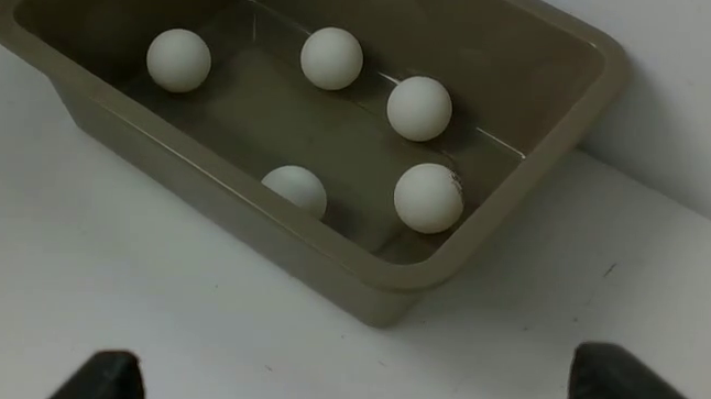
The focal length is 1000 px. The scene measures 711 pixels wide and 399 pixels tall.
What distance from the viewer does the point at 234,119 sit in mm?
639

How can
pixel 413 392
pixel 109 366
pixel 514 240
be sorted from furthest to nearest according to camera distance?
pixel 514 240 > pixel 413 392 > pixel 109 366

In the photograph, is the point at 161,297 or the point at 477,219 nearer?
the point at 477,219

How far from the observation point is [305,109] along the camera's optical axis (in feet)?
2.127

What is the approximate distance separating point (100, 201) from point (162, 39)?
0.399 feet

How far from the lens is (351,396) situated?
51.5cm

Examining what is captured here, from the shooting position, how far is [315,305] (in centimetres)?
54.8

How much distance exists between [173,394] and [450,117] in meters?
0.251

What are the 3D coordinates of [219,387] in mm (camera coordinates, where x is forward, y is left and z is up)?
(511, 69, -96)

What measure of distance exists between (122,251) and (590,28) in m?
0.296

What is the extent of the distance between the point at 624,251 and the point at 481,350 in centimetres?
11.6

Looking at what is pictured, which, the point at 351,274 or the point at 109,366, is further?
the point at 351,274

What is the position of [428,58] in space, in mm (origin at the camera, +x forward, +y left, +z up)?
(653, -48, 93)

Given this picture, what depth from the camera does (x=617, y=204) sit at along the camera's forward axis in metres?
0.615

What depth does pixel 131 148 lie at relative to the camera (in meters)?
0.568

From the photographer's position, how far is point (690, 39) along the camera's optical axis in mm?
562

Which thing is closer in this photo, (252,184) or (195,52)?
(252,184)

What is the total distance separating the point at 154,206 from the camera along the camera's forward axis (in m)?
0.583

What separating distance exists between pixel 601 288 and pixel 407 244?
0.112 m

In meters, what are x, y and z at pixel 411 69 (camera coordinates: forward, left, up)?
(0.667, -0.037, 0.087)

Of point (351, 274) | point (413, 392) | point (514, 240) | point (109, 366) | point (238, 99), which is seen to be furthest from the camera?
point (238, 99)

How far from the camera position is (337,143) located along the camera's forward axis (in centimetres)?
63.2

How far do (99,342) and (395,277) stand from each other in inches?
6.74
